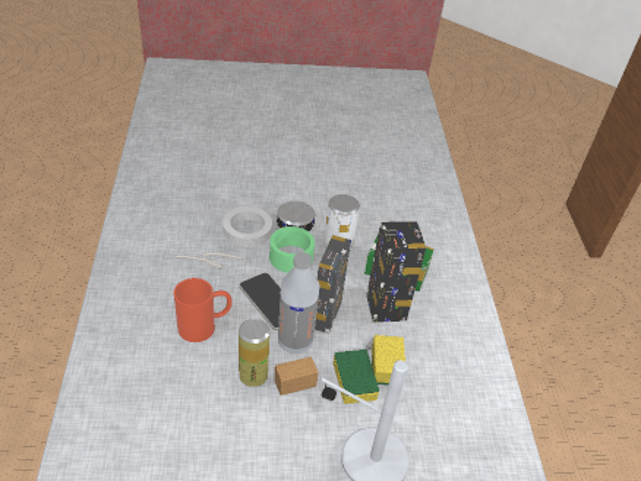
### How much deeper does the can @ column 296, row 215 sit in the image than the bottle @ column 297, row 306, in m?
0.34 m farther.

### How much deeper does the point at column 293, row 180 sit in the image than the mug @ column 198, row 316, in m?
0.44 m farther.

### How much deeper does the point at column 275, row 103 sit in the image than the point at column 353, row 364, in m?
0.70 m farther.

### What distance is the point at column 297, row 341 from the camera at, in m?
I'd say 1.25 m.

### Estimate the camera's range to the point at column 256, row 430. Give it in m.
Maybe 1.14 m.

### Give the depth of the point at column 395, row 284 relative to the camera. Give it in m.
1.28 m or so.

